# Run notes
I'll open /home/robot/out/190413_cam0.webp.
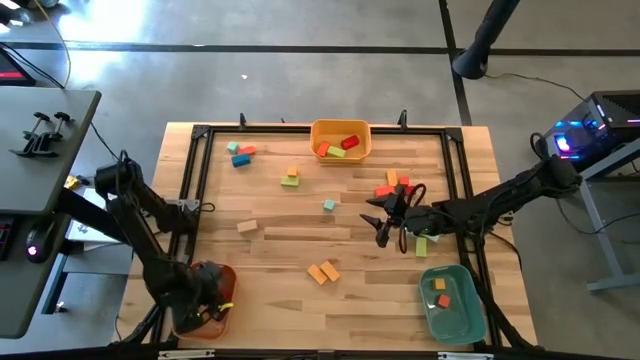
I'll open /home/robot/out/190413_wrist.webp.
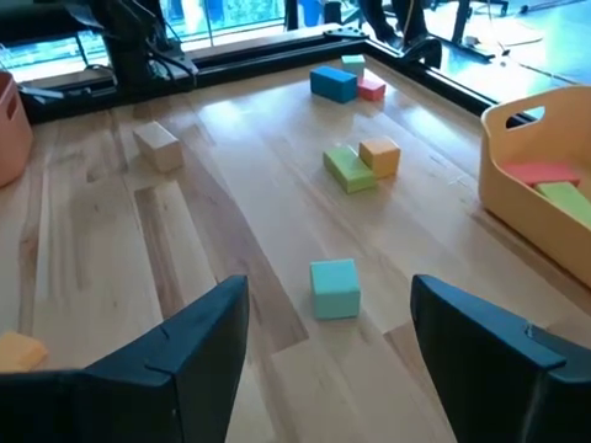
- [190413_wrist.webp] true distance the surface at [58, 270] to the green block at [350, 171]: 26.6 centimetres
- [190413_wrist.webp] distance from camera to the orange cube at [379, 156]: 37.9 centimetres
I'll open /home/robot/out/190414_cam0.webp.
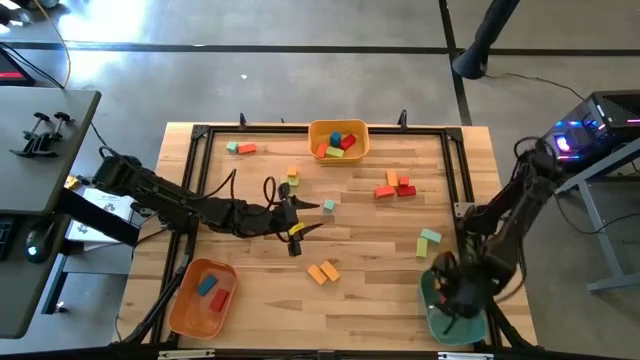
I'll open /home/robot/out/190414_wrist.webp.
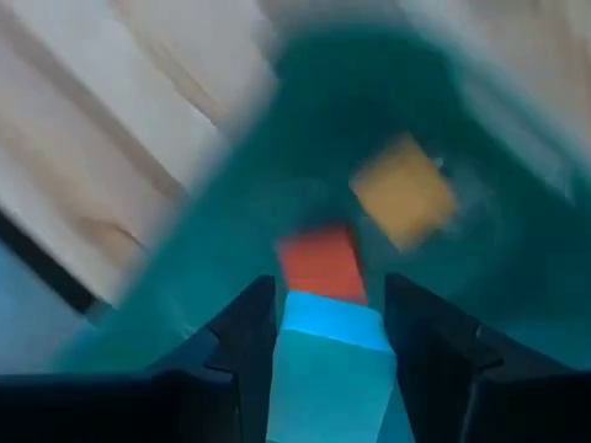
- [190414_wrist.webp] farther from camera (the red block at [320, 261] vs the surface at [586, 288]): the red block at [320, 261]
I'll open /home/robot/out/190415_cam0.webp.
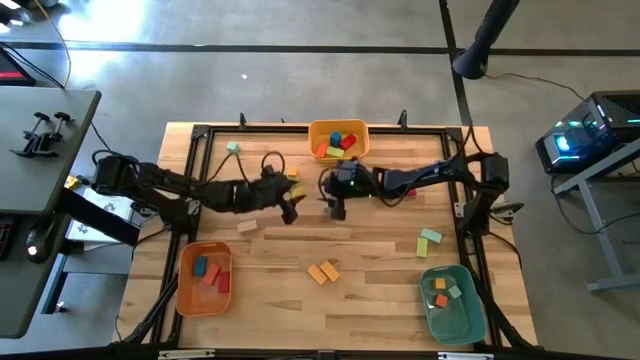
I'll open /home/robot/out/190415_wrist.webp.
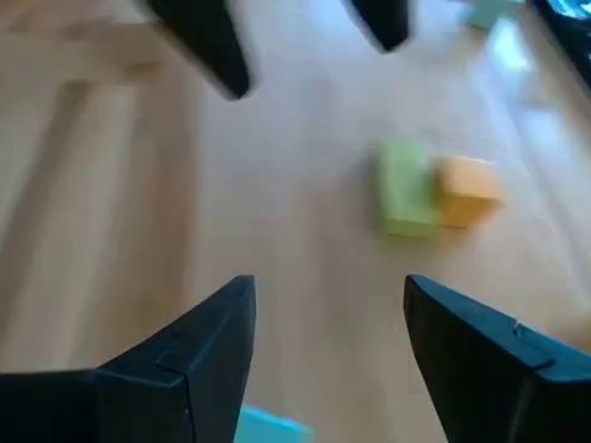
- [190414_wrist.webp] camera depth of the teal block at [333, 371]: 8.8 centimetres
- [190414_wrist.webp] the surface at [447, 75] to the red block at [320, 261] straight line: 9.5 centimetres
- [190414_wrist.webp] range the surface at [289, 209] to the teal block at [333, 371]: 12.0 centimetres
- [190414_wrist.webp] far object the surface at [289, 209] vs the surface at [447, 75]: the surface at [289, 209]
